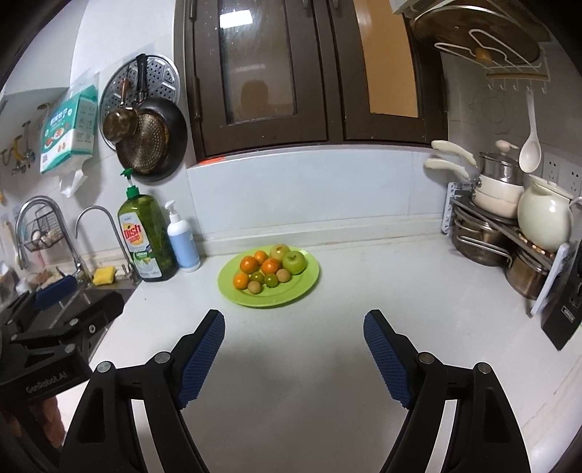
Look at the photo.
Say the depth of the spot at column 279, row 156.
It's about 50.0 cm away.
Say the depth of the spot at column 257, row 180.
It's about 52.6 cm away.
Say the depth of the spot at column 217, row 272.
It's about 53.0 cm away.
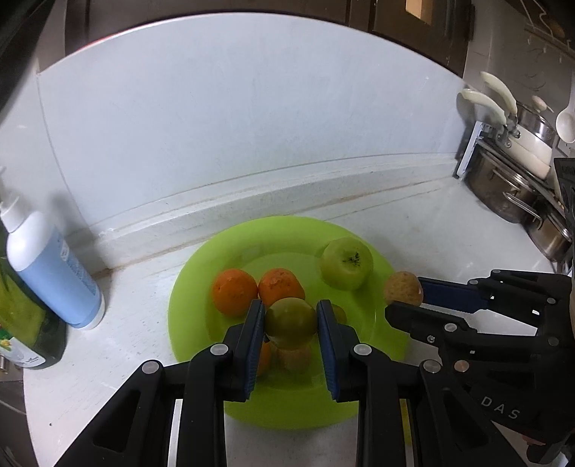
Say the depth of the spot at column 473, row 284.
It's about 11.2 cm away.
Say the depth of the spot at column 383, row 267.
It's about 22.6 cm away.
Say the depth of the spot at column 269, row 80.
It's about 19.6 cm away.
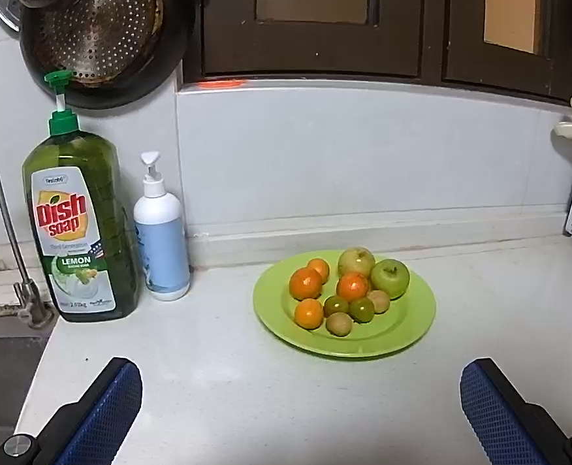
Say the depth of the spot at column 371, row 86.
It's about 53.6 cm away.
Say the depth of the spot at column 59, row 138.
It's about 37.8 cm away.
Say the depth of the spot at column 407, row 458.
It's about 28.7 cm away.
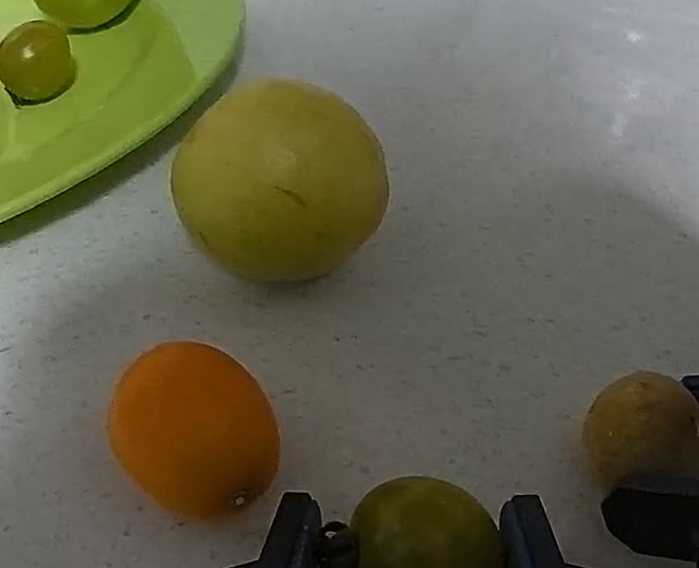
Say the depth of the spot at column 351, row 315.
It's about 16.7 cm away.
Say the depth of the spot at column 353, row 363.
It's about 15.7 cm away.
Say the depth of the spot at column 529, row 54.
It's about 26.5 cm away.
